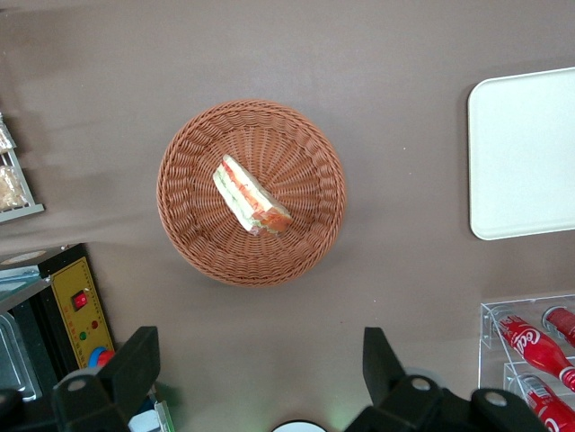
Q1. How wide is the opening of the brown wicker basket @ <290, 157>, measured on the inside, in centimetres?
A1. 27.3

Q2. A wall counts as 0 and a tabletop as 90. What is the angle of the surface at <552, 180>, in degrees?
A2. 90

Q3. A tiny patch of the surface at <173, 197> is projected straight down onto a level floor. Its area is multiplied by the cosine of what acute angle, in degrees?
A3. 55

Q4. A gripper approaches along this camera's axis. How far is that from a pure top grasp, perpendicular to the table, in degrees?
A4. 12

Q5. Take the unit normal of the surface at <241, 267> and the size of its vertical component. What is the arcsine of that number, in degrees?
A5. 37

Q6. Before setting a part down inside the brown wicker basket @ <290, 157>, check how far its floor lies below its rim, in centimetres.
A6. 4.5

